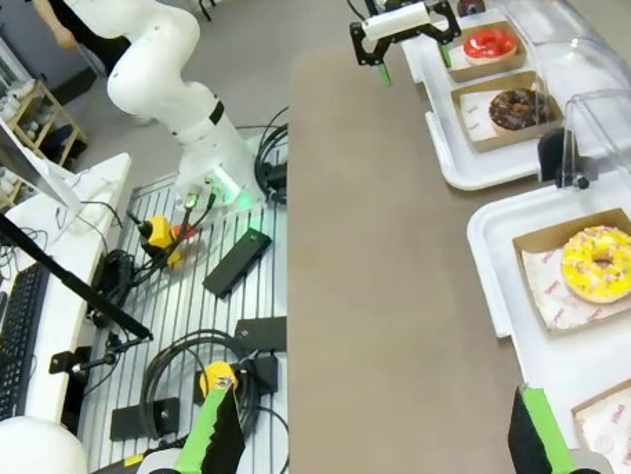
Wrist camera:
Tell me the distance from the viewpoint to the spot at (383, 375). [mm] 547mm
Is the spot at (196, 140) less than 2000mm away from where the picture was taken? Yes
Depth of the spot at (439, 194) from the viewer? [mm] 676mm
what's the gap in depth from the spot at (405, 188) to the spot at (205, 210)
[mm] 338mm
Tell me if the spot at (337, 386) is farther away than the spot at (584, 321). Yes
